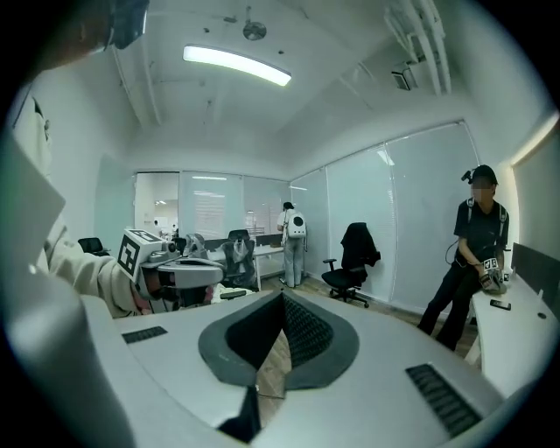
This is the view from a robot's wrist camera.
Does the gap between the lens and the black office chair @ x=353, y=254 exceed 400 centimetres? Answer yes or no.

no

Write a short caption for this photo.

Two people working in an office

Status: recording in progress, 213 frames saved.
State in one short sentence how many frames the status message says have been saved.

The status message says 213 frames have been saved.

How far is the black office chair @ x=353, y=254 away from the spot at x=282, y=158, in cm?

273 centimetres

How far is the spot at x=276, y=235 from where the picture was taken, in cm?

298 centimetres

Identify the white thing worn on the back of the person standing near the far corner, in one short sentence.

It is a white backpack.

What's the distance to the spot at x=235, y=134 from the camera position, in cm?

256 centimetres

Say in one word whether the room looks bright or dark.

Bright

